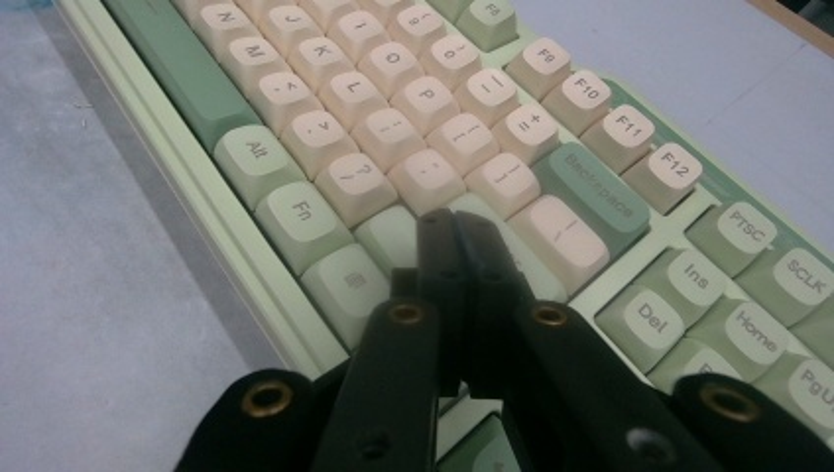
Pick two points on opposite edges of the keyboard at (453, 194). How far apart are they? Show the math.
Physical size ≈ 20.7 cm
Edge pixels: (152, 154), (809, 243)
Apparent size = √((809 − 152)² + (243 − 154)²) = 663 px
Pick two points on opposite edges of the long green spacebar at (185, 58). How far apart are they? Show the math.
Physical size ≈ 1.7 cm
Edge pixels: (158, 78), (203, 47)
Apparent size = √((203 − 158)² + (78 − 47)²) = 55 px
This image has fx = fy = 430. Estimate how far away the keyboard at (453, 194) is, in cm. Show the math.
Distance = focal length × physical size ÷ apparent size = 430 × 20.7 ÷ 663 = 13.4 cm
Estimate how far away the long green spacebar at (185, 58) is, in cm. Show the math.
Distance = focal length × physical size ÷ apparent size = 430 × 1.7 ÷ 55 = 13.3 cm
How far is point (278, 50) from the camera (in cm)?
14.3
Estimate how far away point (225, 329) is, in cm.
11.9
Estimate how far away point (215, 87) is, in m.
0.126
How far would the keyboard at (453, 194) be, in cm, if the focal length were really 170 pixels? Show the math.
Distance = focal length × physical size ÷ apparent size = 170 × 20.7 ÷ 663 = 5.3 cm
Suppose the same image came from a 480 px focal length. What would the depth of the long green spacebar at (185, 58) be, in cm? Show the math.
Distance = focal length × physical size ÷ apparent size = 480 × 1.7 ÷ 55 = 14.8 cm
